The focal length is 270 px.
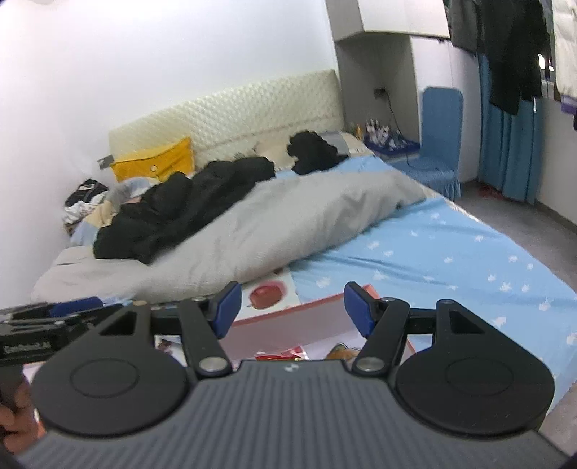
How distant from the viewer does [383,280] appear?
615 millimetres

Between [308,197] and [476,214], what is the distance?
1.57 m

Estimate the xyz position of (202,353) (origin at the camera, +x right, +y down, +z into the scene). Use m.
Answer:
(-0.023, 0.033, 0.061)

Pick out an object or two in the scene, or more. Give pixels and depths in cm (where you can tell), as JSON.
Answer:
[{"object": "blue star sheet", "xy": [451, 260], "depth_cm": 61.7}, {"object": "orange packet", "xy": [339, 351], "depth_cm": 45.0}, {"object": "red packet", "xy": [281, 354]}, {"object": "blue chair", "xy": [440, 144], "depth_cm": 150.0}]

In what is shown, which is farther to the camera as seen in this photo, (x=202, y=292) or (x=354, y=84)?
(x=354, y=84)

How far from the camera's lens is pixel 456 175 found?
4.714 feet

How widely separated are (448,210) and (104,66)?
2.39 meters

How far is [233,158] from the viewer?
6.149 ft

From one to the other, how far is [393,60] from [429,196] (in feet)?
4.25

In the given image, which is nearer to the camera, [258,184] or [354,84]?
[258,184]

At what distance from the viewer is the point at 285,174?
1.44m

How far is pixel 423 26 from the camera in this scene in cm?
127.7

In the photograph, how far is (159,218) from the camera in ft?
2.83

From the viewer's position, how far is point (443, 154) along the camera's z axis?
149.5 cm

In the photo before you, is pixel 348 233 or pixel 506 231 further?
pixel 506 231

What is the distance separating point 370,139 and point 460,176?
853 millimetres

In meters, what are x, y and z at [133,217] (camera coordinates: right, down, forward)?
(-0.570, -0.023, 0.839)

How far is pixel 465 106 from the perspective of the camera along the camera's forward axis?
1.63 m
